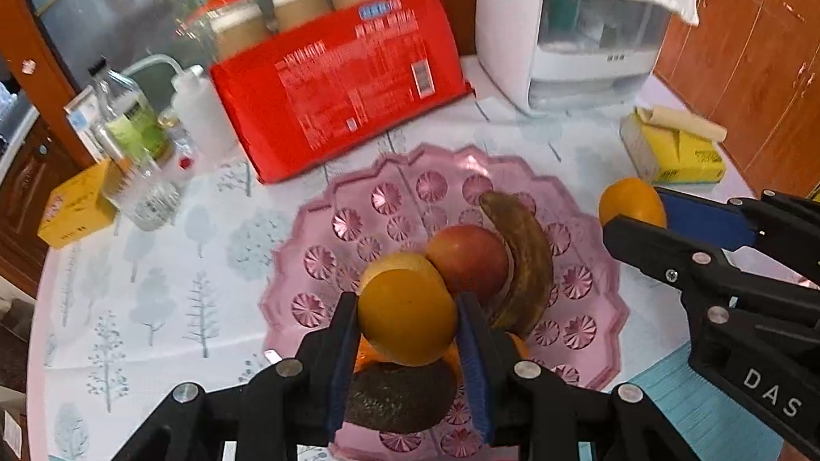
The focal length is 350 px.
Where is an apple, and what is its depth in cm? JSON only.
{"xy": [468, 265], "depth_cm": 25.7}
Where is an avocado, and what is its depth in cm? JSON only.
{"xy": [399, 396], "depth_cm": 19.0}
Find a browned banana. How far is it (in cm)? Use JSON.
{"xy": [524, 262], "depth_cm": 26.0}
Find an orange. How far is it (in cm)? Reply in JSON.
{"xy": [408, 317], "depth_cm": 10.3}
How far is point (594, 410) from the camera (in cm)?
6.4
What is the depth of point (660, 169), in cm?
31.5
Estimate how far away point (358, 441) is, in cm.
19.0
